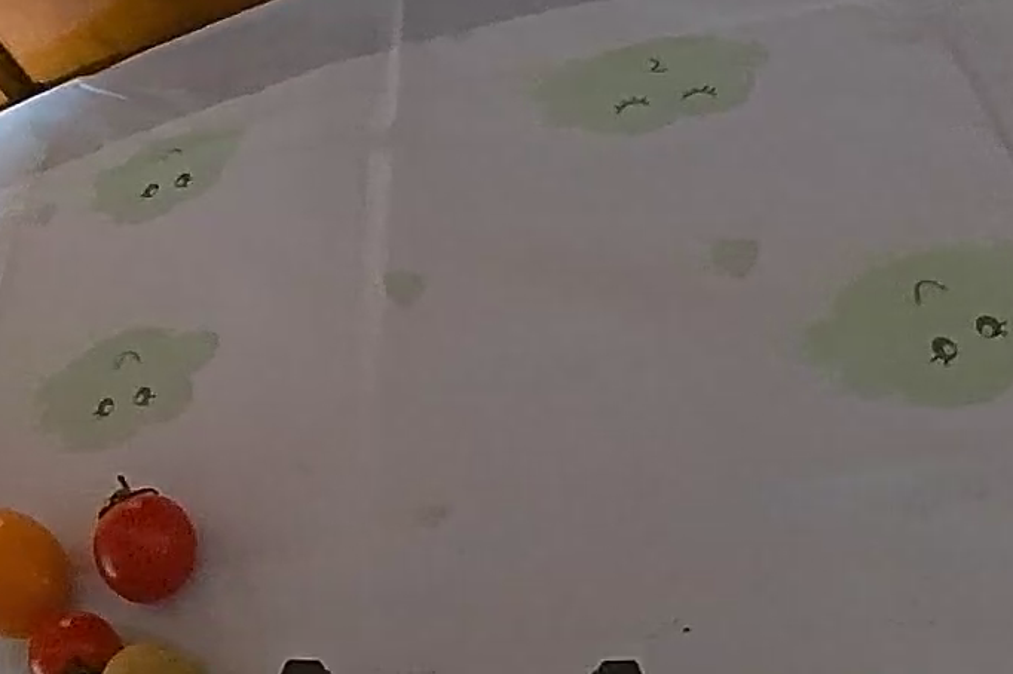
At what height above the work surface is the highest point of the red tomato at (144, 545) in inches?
0.7
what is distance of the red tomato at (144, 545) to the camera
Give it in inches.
8.9
